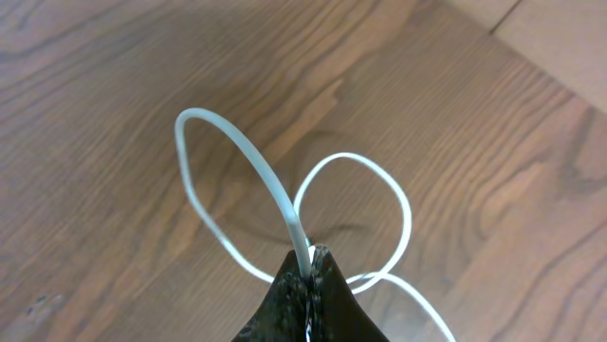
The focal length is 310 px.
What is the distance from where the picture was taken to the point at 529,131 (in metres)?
0.30

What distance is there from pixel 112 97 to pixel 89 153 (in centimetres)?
5.9

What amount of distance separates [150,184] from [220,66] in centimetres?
13.4

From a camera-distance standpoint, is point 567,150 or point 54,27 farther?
point 54,27

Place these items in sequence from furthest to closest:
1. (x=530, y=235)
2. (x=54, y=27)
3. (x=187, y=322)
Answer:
1. (x=54, y=27)
2. (x=530, y=235)
3. (x=187, y=322)

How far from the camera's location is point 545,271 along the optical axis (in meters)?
0.26

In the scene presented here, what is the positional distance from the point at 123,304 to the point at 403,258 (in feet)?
0.76

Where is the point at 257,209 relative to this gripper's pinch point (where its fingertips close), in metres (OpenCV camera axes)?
(-0.037, 0.000, 0.174)

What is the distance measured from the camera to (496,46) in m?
0.33

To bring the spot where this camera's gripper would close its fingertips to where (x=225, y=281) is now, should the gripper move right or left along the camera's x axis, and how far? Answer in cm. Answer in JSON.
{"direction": "left", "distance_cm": 6.1}

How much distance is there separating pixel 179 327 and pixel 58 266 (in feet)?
0.37

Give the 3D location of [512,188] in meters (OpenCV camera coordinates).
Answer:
(0.194, 0.017, 0.280)

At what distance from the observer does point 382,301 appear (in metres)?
0.25

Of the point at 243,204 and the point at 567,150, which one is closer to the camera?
the point at 243,204

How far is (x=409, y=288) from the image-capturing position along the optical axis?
0.25 meters

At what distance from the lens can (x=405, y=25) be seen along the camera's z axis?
33.1 centimetres

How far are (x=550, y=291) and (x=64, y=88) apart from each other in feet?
1.57

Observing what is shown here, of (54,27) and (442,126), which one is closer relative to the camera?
(442,126)

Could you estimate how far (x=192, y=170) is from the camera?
0.28 meters

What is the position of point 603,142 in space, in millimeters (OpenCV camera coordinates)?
(295, -27, 297)

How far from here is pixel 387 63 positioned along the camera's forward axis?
0.32 m

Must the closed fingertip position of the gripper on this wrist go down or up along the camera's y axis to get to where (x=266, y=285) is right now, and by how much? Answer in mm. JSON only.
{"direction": "down", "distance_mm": 59}

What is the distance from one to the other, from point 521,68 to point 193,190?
350mm

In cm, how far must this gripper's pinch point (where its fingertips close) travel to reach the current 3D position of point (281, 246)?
16.8

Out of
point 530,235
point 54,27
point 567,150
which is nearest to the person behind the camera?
point 530,235

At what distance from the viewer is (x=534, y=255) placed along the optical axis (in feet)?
0.86

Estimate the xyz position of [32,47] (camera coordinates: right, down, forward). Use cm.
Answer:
(-27.3, -12.5, 31.1)
